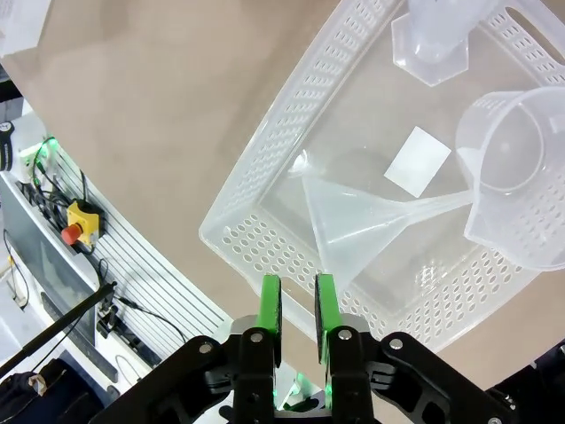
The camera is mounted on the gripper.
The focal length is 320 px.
### Figure out whether the small white slip located at <418, 160> or the perforated basket located at <264, 208> is nearer the camera.
Closer: the small white slip

### Find the depth of pixel <45, 282>. Round it.
87 centimeters or so.

### ok so pixel <59, 43> and pixel <389, 169>, which one is further away from the camera in this shot
Farther: pixel <59, 43>

### Estimate the camera's range to pixel <518, 128>. Round it.
About 21 centimeters.

### Hey, which is nearer the camera, pixel <67, 172> or pixel <125, 352>?
pixel <67, 172>

### Depth of pixel <270, 150> from the viewer? Round it.
Approximately 25 centimeters.

